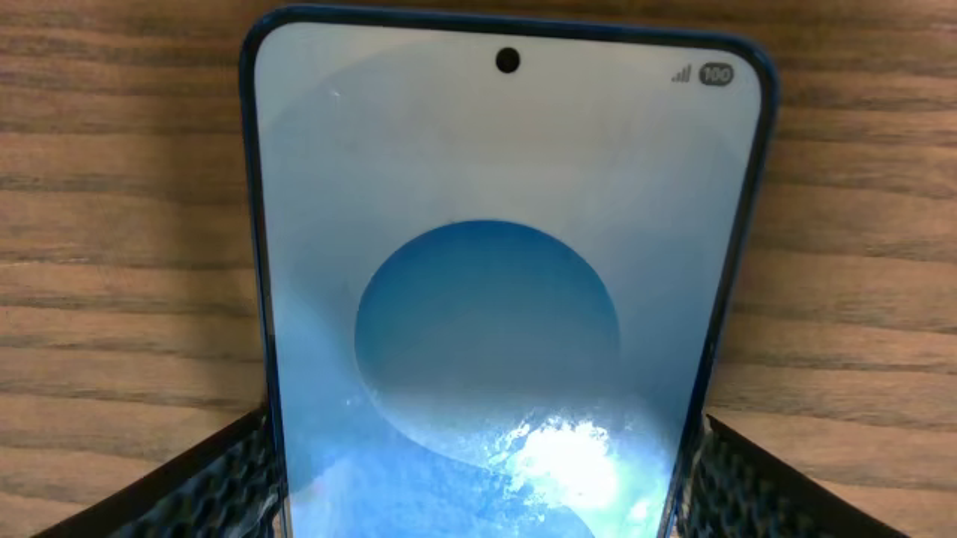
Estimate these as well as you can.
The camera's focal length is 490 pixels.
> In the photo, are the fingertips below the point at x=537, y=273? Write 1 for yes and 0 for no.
1
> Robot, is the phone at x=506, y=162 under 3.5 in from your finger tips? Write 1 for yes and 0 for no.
1
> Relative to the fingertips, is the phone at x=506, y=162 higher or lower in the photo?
higher
